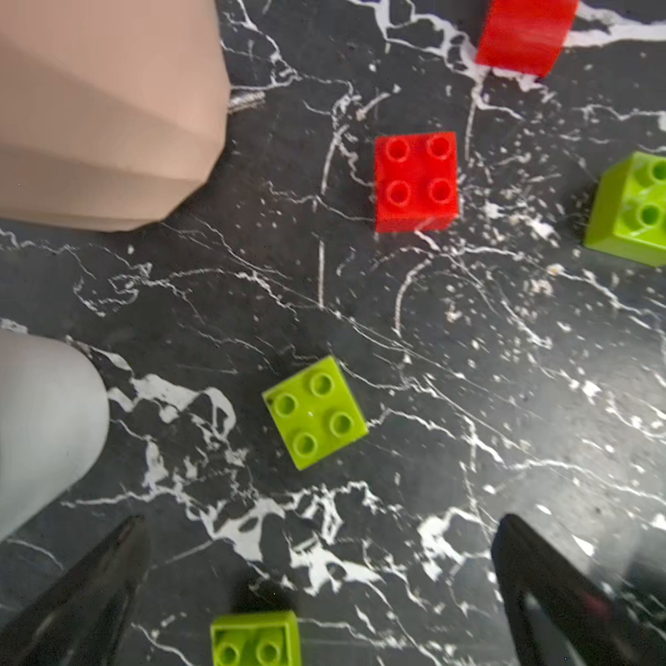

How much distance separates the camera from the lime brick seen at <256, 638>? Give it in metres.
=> 0.146 m
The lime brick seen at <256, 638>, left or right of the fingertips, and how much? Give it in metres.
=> 0.027 m to the left
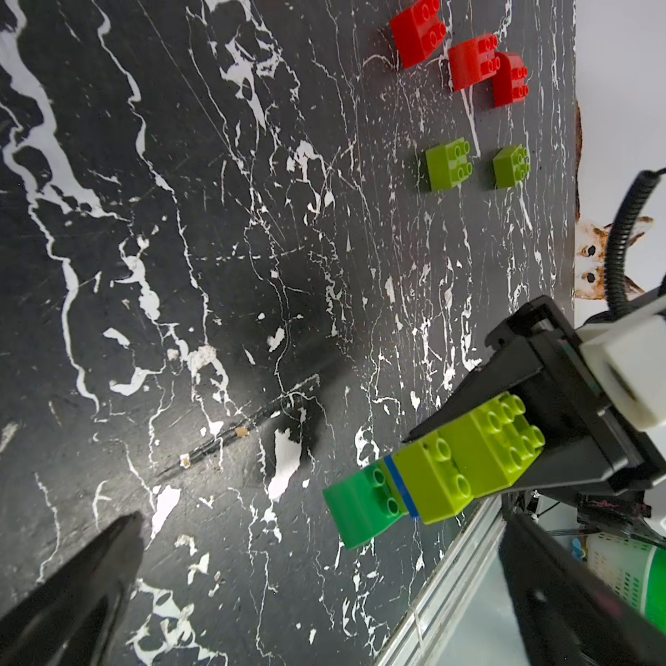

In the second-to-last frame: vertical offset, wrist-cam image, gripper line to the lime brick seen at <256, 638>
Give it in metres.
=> 0.081 m down
